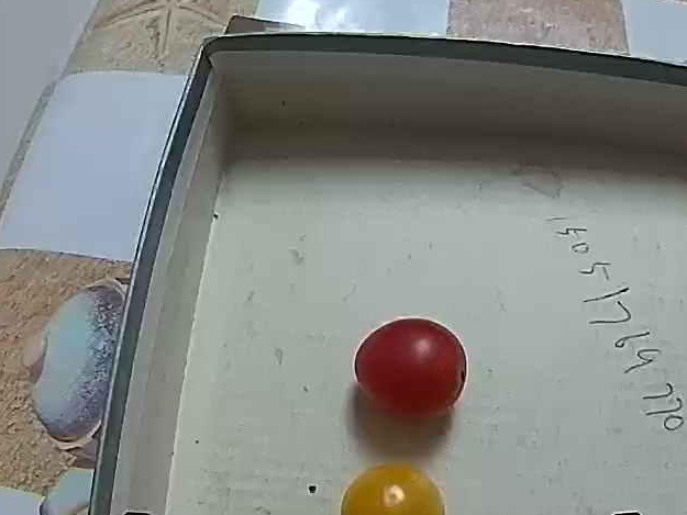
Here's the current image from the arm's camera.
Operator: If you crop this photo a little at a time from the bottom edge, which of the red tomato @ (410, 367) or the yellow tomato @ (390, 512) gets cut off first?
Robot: the yellow tomato
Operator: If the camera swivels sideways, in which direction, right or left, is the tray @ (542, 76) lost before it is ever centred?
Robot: left
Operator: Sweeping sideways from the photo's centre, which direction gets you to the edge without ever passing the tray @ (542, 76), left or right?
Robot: left
